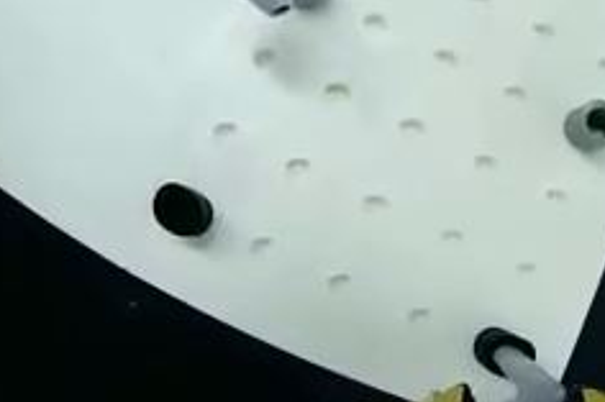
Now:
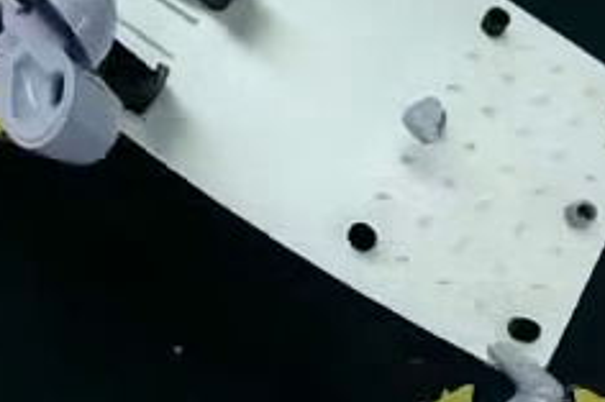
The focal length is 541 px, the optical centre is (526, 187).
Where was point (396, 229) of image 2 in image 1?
[247, 188]
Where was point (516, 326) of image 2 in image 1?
[489, 345]
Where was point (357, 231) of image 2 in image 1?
[173, 200]
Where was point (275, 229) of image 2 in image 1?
[63, 209]
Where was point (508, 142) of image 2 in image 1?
[451, 9]
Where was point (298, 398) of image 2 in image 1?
out of view
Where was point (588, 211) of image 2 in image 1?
out of view
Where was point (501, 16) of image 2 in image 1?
out of view
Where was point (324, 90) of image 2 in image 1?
out of view
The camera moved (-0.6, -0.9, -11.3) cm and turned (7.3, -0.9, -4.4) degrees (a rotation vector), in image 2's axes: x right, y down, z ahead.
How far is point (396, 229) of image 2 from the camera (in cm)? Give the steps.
Same point in image 1: (247, 188)
Lens distortion: too large to triangulate
Depth by eye ≈ 22.7 cm
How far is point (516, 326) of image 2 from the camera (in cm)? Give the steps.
Same point in image 1: (489, 345)
Lens distortion: small
Corrected for the turn = (489, 345) rotated by (-7.3, 0.9, 4.4) degrees = (481, 420)
Disparity in y = 420 - 326 = 94 px
Pixels from centre = 420 - 187 = 233 px
Depth = (focal length × move down - pixels from centre × move ahead) / disparity = (541 × (-0.9) - 233 × (-11.3)) / 94 = (-486.9 - (-2632.9)) / 94 = 2146 / 94 = 22.8 cm
